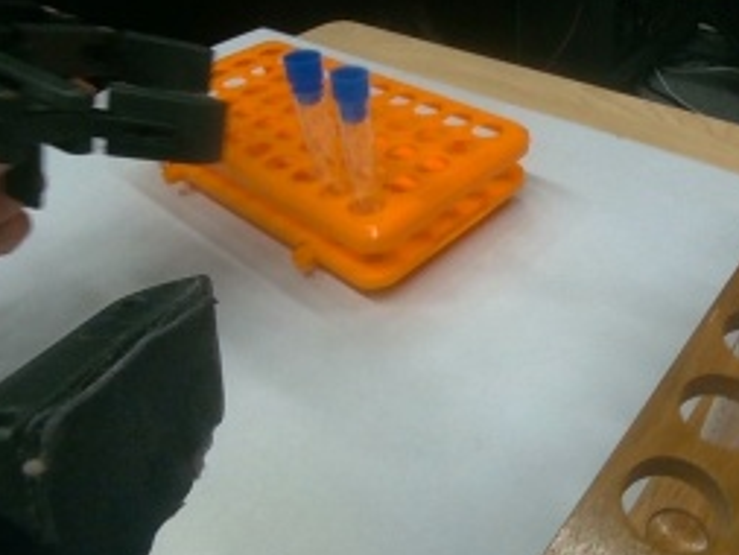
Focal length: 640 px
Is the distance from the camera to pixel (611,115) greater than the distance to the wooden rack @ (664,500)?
Yes.
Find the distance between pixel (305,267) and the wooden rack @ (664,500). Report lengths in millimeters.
Approximately 202 mm.
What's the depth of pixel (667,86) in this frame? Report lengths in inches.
Close to 68.5 in.
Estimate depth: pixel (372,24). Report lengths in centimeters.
Roughly 166.0 cm from the viewpoint.
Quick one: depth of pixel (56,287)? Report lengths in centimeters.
Looks like 37.0 cm.
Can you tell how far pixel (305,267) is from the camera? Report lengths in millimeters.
The depth is 333 mm.
